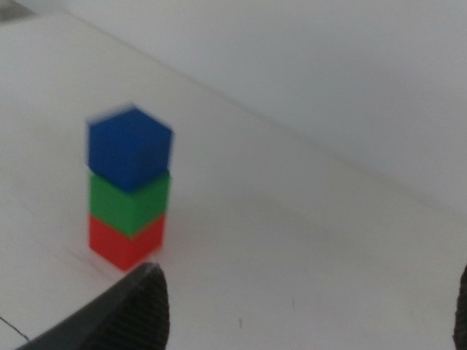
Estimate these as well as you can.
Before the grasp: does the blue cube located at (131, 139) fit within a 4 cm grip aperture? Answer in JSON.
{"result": false}
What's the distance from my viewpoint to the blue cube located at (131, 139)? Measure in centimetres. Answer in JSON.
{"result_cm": 39}
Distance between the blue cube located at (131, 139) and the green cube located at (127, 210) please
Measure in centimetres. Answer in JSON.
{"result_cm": 7}
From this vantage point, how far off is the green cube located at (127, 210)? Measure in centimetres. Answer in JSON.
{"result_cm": 43}
